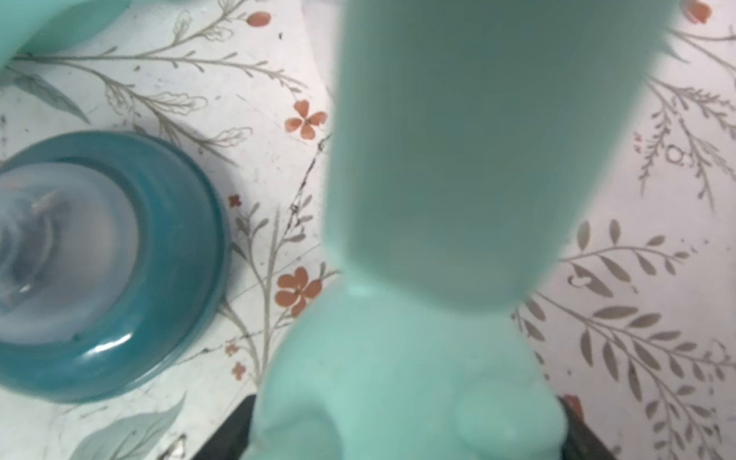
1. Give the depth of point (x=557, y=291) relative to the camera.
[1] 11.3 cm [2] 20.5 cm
[1] 11.3 cm
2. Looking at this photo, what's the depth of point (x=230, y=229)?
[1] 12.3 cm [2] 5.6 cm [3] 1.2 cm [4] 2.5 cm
[1] 12.3 cm
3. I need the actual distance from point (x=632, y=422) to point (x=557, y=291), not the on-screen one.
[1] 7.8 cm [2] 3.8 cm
[2] 3.8 cm
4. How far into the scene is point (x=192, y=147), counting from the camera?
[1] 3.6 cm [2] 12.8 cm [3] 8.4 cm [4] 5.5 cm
[2] 12.8 cm
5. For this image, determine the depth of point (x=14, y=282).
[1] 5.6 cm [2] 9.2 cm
[2] 9.2 cm
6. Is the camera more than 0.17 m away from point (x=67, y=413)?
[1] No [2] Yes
[1] No
